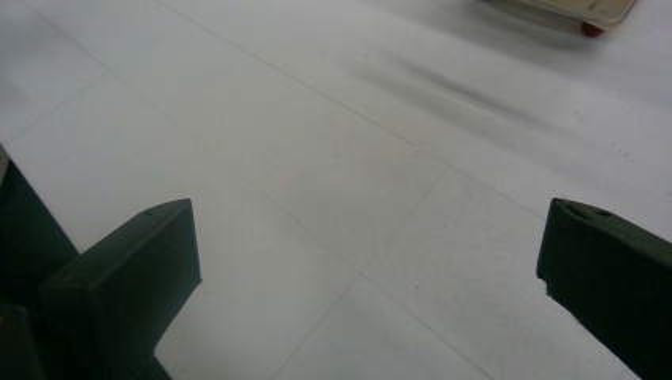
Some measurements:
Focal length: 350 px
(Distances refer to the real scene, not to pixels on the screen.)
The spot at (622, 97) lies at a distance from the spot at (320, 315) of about 0.25 m.
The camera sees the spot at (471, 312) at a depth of 0.18 m.
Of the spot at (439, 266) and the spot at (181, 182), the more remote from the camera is the spot at (181, 182).
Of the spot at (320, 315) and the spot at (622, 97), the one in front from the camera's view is the spot at (320, 315).
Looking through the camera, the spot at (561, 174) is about 0.22 m away.
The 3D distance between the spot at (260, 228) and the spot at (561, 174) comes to 0.19 m.
